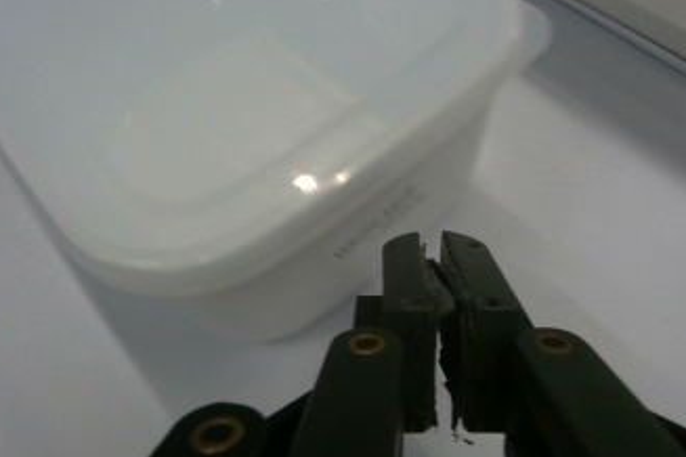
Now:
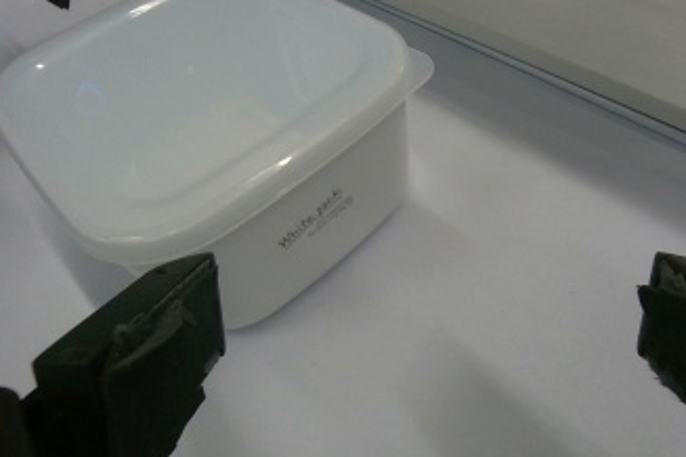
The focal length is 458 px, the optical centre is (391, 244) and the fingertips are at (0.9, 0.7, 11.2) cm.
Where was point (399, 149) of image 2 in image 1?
[481, 133]
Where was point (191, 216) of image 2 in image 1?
[232, 238]
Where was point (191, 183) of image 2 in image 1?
[229, 184]
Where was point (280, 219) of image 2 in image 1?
[343, 228]
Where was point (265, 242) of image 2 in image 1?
[321, 255]
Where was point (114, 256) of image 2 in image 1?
[120, 283]
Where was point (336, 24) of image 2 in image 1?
out of view
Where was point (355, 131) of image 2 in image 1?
[450, 119]
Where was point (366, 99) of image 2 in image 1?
[468, 76]
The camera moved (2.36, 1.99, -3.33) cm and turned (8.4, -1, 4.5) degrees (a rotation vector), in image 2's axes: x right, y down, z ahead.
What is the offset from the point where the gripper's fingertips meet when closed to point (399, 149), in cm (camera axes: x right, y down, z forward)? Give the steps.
Same point in image 1: (481, 133)
Lens distortion: small
Corrected for the turn = (481, 133) rotated by (-8.4, 1, -4.5) degrees = (481, 195)
Parallax in x = 481 - 399 = 82 px
Pixels from centre = 481 - 391 = 90 px
Depth = (focal length × move right - pixels from centre × move ahead) / parallax = (458 × 2.36 - 90 × (-3.33)) / 82 = (1080.88 - (-299.7)) / 82 = 1380.58 / 82 = 16.8 cm
Right of the camera = (x - centre x) × depth / focal length = (399 - 391) × 16.8 / 458 = 0.3 cm
Down from the camera = (y - centre y) × depth / focal length = (149 - 244) × 16.8 / 458 = -3.5 cm
Offset = (right, down, depth) - fingertips = (0.3, -3.5, 16.8) - (0.9, 0.7, 11.2) = (-0.6, -4.2, 5.6) cm
Is that point where the fingertips would close? no
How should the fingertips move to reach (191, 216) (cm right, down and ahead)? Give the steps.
Same point in image 1: (232, 238)
Lens distortion: small
Corrected for the turn = (232, 238) rotated by (-8.4, 1, -4.5) degrees = (242, 318)
Parallax in y = 318 - 216 = 102 px
Pixels from centre = 318 - 244 = 74 px
Depth = (focal length × move down - pixels from centre × move ahead) / parallax = (458 × 1.99 - 74 × (-3.33)) / 102 = (911.42 - (-246.42)) / 102 = 1157.84 / 102 = 11.4 cm
Right of the camera = (x - centre x) × depth / focal length = (191 - 391) × 11.4 / 458 = -5.0 cm
Down from the camera = (y - centre y) × depth / focal length = (216 - 244) × 11.4 / 458 = -0.7 cm
Offset = (right, down, depth) - fingertips = (-5.0, -0.7, 11.4) - (0.9, 0.7, 11.2) = (-5.9, -1.4, 0.2) cm
Is that point where the fingertips would close? no
